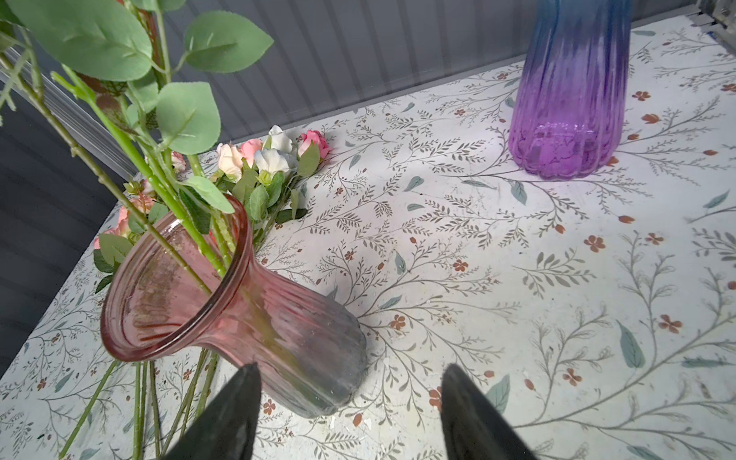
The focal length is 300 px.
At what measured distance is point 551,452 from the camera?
249 mm

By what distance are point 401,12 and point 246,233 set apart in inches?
18.72

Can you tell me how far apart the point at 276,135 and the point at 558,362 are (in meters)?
0.49

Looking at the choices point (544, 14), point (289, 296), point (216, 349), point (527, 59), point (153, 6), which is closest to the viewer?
point (153, 6)

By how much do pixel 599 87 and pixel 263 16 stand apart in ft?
1.63

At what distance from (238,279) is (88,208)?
0.81 m

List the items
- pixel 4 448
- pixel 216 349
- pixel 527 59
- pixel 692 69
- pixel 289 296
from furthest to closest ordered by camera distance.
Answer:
pixel 4 448
pixel 692 69
pixel 527 59
pixel 289 296
pixel 216 349

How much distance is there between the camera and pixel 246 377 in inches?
3.34

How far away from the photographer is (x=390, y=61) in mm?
543

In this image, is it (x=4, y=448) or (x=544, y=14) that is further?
(x=4, y=448)

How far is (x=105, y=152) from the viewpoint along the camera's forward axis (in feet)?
2.37

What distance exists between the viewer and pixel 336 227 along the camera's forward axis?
0.43 metres

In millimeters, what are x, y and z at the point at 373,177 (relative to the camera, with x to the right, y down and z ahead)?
(6, -77, 461)

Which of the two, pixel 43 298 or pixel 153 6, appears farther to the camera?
pixel 43 298

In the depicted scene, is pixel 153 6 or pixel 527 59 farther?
pixel 527 59

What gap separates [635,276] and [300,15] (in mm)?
555

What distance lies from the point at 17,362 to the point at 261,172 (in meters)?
0.54

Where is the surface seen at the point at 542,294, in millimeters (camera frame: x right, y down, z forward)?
(166, 57, 306)

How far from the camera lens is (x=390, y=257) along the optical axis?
0.38 m

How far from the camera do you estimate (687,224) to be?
0.30 m

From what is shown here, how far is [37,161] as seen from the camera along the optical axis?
602 millimetres

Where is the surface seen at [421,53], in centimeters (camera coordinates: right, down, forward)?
(9.4, -29.8, 53.2)

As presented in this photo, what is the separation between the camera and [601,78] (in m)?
0.27
